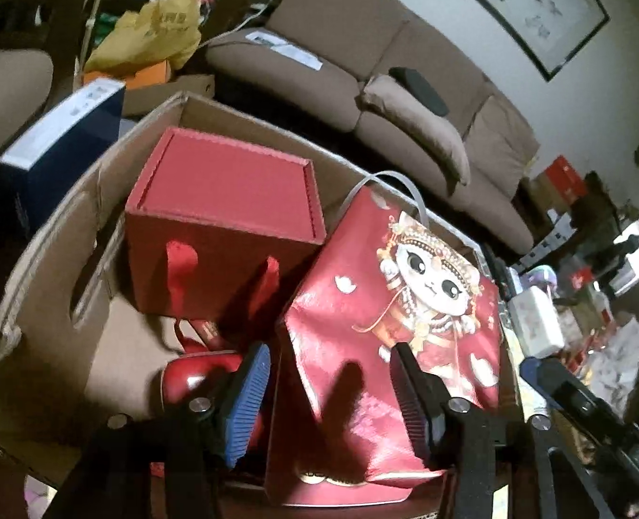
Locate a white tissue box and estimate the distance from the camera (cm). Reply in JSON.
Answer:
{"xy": [537, 319], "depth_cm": 53.3}

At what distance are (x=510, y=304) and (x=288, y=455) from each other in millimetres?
699

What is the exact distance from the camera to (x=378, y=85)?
91.8 centimetres

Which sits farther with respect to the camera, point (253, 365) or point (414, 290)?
point (414, 290)

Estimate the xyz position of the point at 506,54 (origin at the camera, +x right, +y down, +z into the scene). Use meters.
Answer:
(1.145, -1.307, 1.200)

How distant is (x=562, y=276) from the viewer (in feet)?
2.451

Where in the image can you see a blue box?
(61, 143)

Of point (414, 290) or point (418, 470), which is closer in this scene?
point (418, 470)

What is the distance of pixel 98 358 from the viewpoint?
166 mm

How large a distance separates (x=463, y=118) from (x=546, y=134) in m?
0.908

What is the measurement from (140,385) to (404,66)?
1.606 meters

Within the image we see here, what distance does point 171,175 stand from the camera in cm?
15.4

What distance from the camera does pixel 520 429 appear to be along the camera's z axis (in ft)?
0.198

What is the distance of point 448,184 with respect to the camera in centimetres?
106.1

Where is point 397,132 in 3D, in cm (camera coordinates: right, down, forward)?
(27.6, -45.9, 95.2)

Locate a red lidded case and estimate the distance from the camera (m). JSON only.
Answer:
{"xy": [199, 380], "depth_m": 0.136}

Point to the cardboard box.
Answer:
[47, 263]

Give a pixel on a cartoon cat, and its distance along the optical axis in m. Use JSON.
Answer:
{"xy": [406, 310], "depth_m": 0.168}

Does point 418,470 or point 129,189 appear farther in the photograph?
point 129,189

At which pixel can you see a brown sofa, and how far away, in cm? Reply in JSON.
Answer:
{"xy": [335, 28], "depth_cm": 108.4}

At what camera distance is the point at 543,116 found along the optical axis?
146.0 centimetres

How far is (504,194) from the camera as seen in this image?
1517 mm

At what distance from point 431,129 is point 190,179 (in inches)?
39.55
